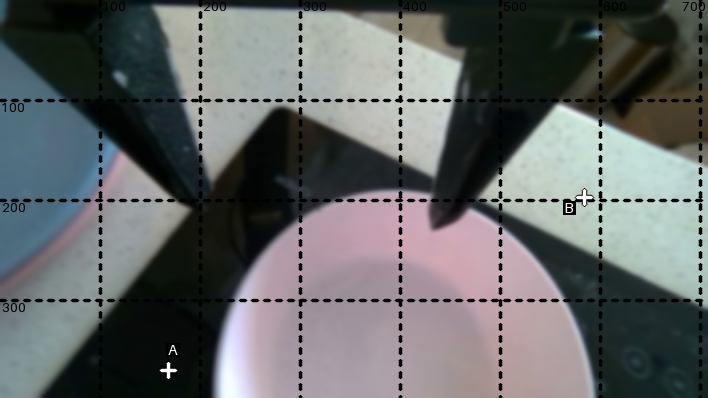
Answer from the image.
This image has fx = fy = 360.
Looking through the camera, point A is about 5.8 in away.
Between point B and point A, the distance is 8.9 in.
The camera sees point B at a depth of 7.9 in.
